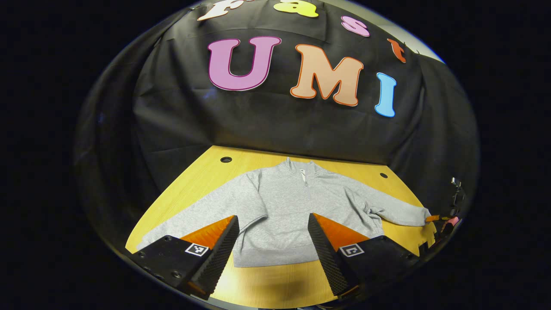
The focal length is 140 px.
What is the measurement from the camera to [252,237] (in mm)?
266

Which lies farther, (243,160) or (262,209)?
(243,160)

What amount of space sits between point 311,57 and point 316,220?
1.972 feet

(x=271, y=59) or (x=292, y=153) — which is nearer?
(x=271, y=59)

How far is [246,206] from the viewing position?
0.343 metres

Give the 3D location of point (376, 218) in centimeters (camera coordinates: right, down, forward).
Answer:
(31.2, 21.1, 30.3)

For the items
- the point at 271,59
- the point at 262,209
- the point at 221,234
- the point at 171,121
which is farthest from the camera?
the point at 171,121

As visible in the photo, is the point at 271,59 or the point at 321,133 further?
the point at 321,133

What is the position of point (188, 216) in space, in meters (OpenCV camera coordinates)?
(-0.228, 0.172, 0.280)

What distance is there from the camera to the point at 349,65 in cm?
39.6

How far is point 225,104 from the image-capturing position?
20.64 inches

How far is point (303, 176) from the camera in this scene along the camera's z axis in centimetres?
51.0

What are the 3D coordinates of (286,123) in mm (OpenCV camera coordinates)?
(46, -173, 574)

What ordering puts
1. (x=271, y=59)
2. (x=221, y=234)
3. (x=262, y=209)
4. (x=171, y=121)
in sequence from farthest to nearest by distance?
1. (x=171, y=121)
2. (x=271, y=59)
3. (x=262, y=209)
4. (x=221, y=234)

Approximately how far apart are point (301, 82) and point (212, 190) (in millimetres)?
552

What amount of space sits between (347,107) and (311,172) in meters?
0.370

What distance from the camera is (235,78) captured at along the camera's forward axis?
0.451 meters

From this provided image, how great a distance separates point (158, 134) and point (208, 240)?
68.1cm

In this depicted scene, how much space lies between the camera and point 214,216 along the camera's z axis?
30.2cm

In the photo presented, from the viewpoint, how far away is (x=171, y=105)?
18.27 inches

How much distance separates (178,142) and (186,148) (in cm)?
5.3

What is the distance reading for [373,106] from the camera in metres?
0.502

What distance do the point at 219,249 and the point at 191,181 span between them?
0.414 m
